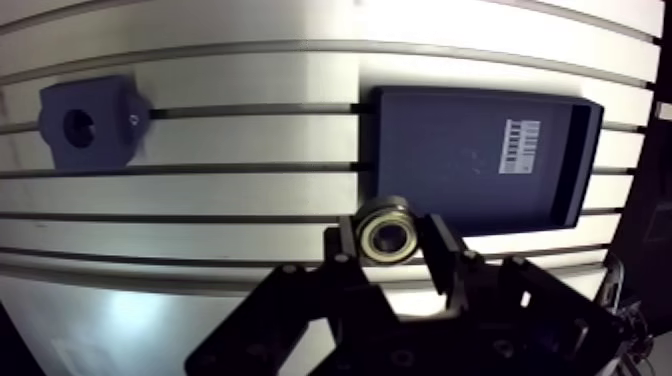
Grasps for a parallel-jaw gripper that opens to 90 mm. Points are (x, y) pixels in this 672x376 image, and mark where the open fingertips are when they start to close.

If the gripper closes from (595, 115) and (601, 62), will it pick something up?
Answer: No

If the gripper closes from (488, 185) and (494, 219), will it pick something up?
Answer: No

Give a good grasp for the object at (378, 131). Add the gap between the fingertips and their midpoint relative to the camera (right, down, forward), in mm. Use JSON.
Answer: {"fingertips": [[476, 239], [482, 213]], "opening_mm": 29, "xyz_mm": [147, 33, 336]}

